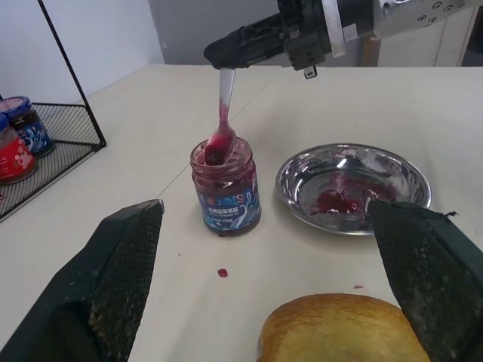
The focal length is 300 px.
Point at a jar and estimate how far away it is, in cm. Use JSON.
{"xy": [227, 186], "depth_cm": 24.8}
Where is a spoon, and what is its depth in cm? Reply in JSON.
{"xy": [219, 148], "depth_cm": 24.9}
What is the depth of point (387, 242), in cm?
8.8
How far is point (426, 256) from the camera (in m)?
0.070
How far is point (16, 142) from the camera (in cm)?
40.2
